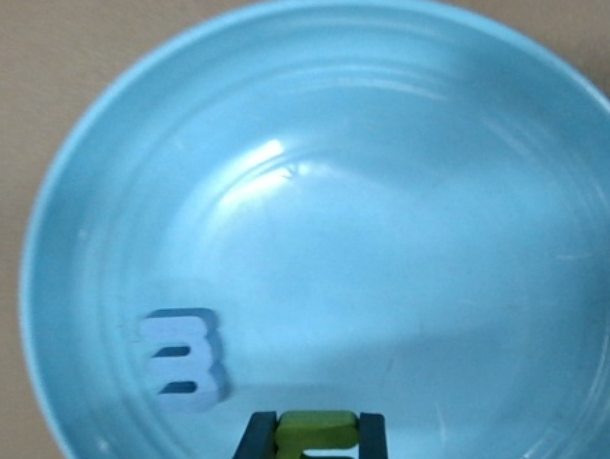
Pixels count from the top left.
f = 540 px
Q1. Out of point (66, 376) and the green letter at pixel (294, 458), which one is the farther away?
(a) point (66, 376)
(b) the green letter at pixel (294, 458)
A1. a

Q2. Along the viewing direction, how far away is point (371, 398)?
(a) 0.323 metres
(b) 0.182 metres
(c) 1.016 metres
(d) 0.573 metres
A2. b

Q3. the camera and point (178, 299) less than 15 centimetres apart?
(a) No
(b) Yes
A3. a

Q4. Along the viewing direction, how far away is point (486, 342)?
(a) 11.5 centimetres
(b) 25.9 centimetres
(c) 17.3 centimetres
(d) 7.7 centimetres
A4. c

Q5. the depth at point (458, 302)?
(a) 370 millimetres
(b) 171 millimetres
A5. b

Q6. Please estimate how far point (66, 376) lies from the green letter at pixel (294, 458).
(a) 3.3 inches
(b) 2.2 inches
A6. a

